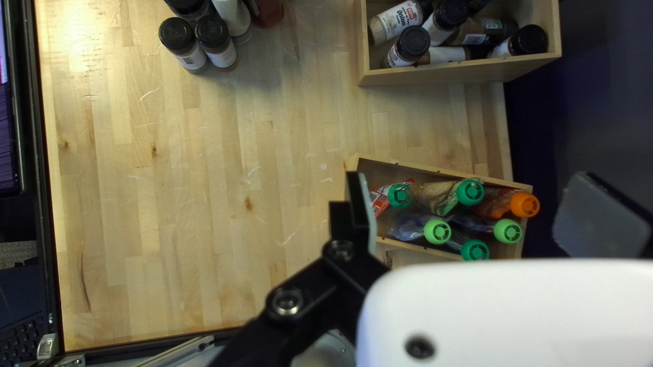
What is the distance between the camera and the keyboard seen at x=17, y=345? Roughly is fine.
Answer:
From where the picture was taken, the keyboard seen at x=17, y=345 is about 55 centimetres away.
Estimate how far from the lens point x=523, y=25 is. Roughly is fine.
Answer:
Along the camera's viewing axis, point x=523, y=25 is 57 centimetres out.
Does point x=42, y=186 lie beyond 36 centimetres of the camera? Return a boolean.
Answer:
True
